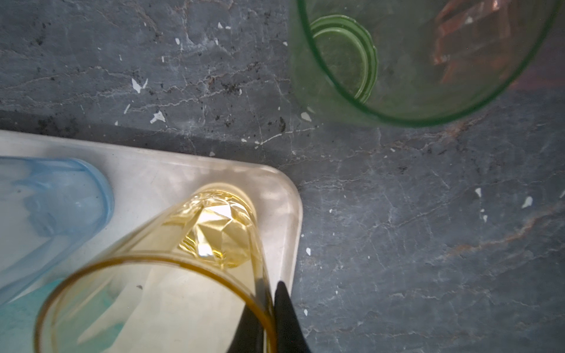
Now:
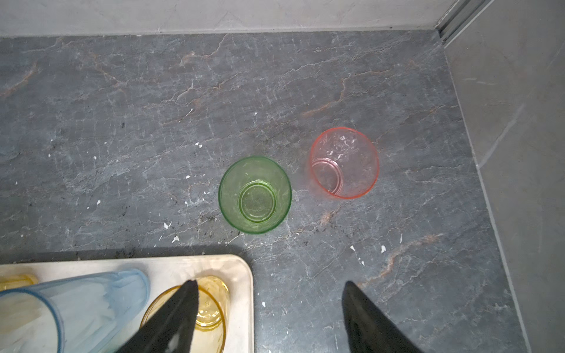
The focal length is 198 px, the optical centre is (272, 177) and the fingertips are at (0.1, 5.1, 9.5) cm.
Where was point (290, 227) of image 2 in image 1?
[383, 135]
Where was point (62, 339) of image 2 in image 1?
out of view
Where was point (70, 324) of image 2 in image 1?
out of view
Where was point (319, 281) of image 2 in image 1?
[405, 232]
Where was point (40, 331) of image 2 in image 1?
out of view
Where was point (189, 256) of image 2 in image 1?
[184, 155]
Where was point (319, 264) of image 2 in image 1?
[414, 208]
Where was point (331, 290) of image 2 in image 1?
[419, 248]
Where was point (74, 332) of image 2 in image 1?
out of view
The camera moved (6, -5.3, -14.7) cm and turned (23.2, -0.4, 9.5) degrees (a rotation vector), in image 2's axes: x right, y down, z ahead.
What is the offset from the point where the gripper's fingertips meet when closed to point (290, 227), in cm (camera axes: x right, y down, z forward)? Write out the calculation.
Same point in image 1: (383, 135)
Lens distortion: small
Corrected for the turn = (383, 135) rotated by (-23.2, 0.4, -9.5) degrees = (381, 198)
Disparity in x = 381 − 290 = 91 px
Pixels from centre = 381 − 272 = 109 px
Depth = (focal length × move right − pixels from centre × move ahead) / disparity = (198 × 6 − 109 × (-14.7)) / 91 = (1188 − (-1602.3)) / 91 = 2790.3 / 91 = 30.7 cm
Right of the camera ≈ 2.9 cm
Down from the camera ≈ 7.3 cm
Offset = (right, down, depth) − fingertips = (2.9, 7.3, 30.7) − (0.1, 5.1, 9.5) = (2.8, 2.2, 21.2) cm
Would the fingertips close on that exact spot? no
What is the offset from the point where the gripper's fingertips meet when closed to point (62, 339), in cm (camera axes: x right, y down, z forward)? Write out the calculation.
Same point in image 1: out of view, so can't triangulate
Depth by eye ≈ 14.5 cm
Right of the camera ≈ -15.4 cm
Down from the camera ≈ 11.1 cm
Offset = (right, down, depth) − fingertips = (-15.4, 11.1, 14.5) − (0.1, 5.1, 9.5) = (-15.5, 6.0, 5.0) cm
Would the fingertips close on that exact spot? no
